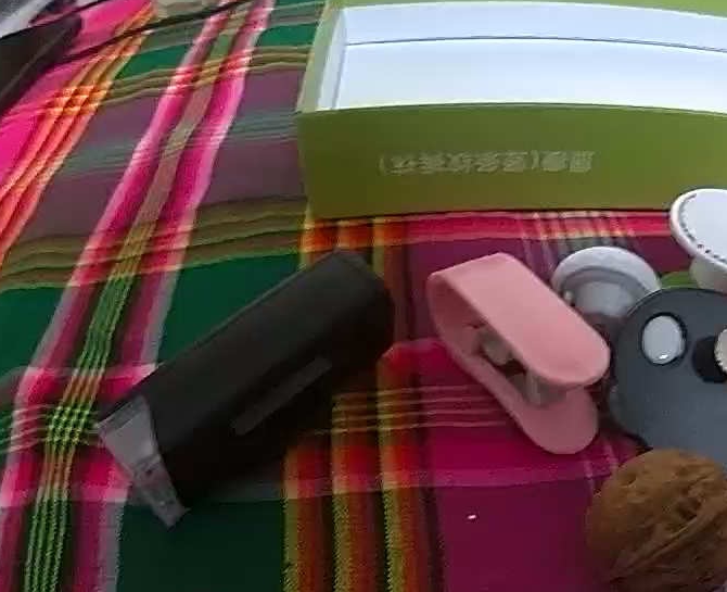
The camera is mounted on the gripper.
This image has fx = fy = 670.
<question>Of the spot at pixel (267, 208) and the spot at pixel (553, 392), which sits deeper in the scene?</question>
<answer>spot at pixel (267, 208)</answer>
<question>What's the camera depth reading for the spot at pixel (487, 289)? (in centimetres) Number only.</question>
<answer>14.1</answer>
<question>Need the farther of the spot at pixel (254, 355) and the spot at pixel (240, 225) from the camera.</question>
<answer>spot at pixel (240, 225)</answer>
